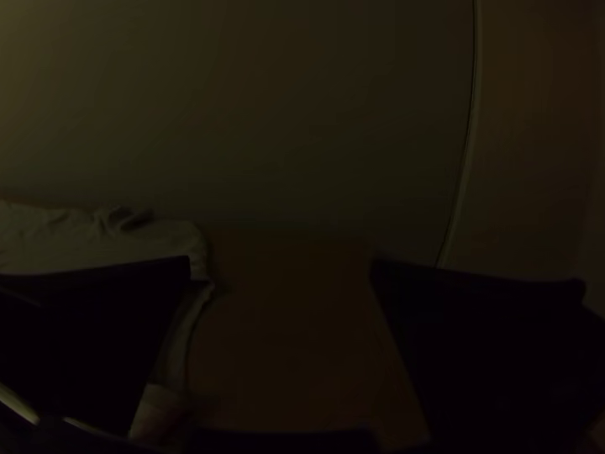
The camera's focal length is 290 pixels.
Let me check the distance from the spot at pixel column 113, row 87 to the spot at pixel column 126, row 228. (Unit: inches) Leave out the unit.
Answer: 11.6
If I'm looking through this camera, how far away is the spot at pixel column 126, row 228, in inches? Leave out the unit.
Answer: 17.9
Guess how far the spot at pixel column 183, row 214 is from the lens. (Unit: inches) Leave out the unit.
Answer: 22.2
